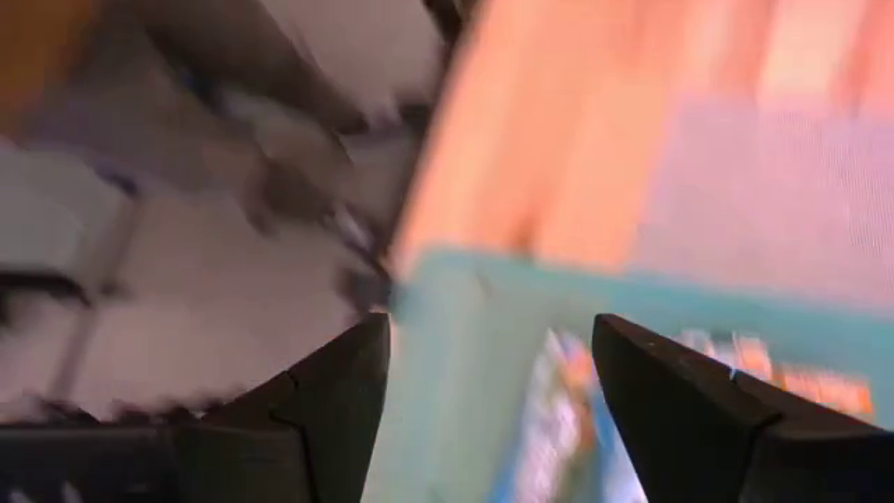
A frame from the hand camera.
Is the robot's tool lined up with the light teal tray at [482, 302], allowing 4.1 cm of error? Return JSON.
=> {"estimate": false}
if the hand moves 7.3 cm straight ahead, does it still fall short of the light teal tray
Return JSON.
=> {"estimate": true}
